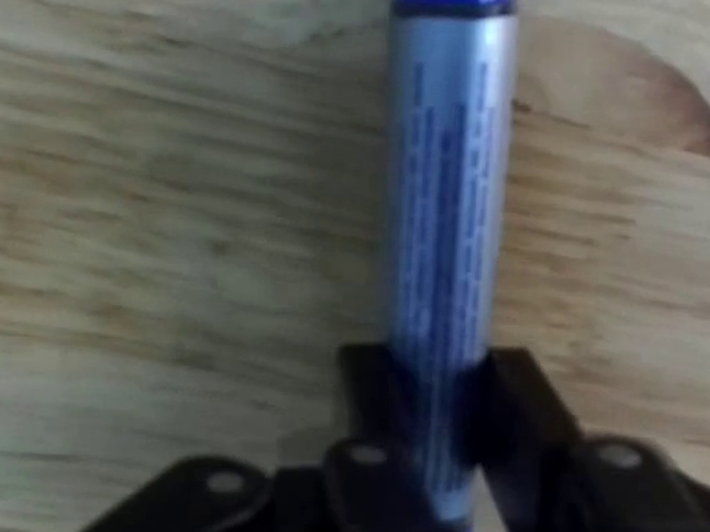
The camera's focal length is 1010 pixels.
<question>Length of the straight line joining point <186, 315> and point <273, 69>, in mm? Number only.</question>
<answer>45</answer>
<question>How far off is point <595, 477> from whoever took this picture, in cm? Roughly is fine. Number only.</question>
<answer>13</answer>
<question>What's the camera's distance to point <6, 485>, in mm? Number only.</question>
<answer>179</answer>
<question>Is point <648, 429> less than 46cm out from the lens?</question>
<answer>Yes.</answer>
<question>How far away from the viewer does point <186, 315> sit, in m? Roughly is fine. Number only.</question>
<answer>0.17</answer>
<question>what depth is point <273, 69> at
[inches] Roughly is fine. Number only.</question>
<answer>6</answer>
